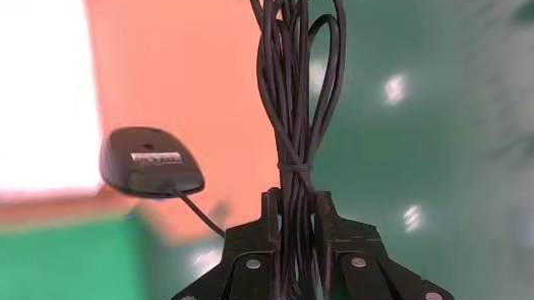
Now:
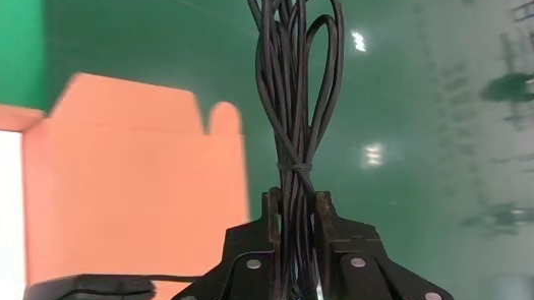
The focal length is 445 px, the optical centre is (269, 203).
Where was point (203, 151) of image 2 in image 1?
[243, 42]
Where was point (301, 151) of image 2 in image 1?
on the gripper
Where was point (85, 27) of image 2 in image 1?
out of view
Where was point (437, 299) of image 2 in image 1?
on the gripper
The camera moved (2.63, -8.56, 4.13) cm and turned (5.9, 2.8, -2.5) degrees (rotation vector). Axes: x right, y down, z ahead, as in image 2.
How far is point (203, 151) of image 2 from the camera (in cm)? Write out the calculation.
Match in image 1: (243, 42)
Lens distortion: small
With the camera's turn undone = (243, 42) rotated by (-5.9, -2.8, 2.5) degrees = (228, 90)
Disparity in y = 90 − 151 = -61 px
Pixels from centre = 90 − 203 = -113 px
Depth = (focal length × move down − pixels from centre × move ahead) / disparity = (445 × (-8.56) − (-113) × 4.13) / (-61) = (-3809.2 − (-466.69)) / (-61) = -3342.51 / (-61) = 54.8 cm
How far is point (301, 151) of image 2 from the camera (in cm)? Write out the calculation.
Match in image 1: it moves with the camera, so can't triangulate
Depth by eye ≈ 14.6 cm
